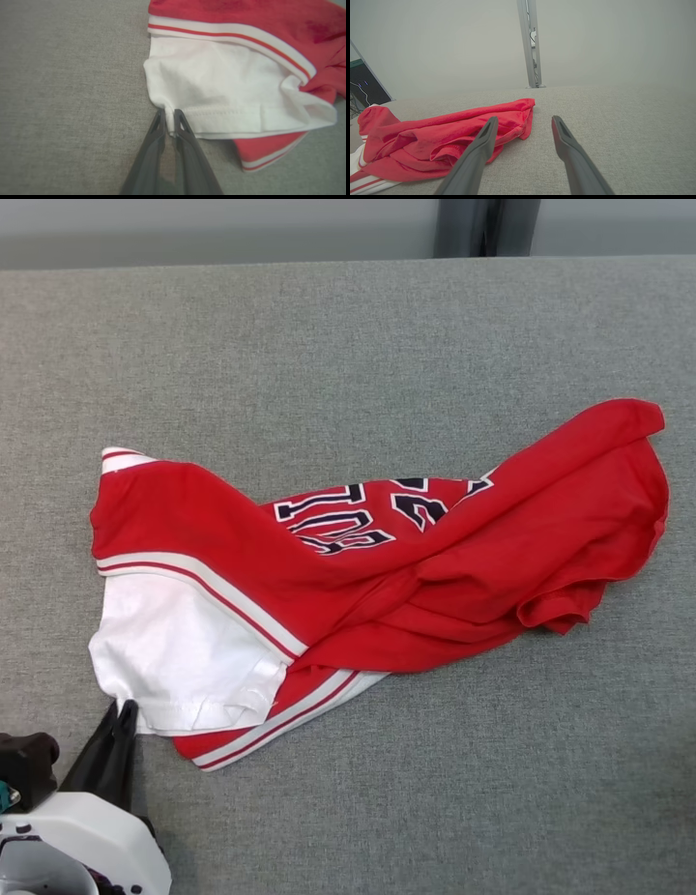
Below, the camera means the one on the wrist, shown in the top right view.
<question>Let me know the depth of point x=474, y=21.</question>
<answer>57.6 cm</answer>
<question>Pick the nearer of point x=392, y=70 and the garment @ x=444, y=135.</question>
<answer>The garment @ x=444, y=135</answer>
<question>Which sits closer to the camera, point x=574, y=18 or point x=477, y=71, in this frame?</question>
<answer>Point x=574, y=18</answer>
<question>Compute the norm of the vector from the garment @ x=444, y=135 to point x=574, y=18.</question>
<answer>60.7 cm</answer>
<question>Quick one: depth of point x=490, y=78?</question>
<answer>71.3 cm</answer>
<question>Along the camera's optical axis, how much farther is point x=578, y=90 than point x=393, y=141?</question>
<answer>17.1 cm</answer>
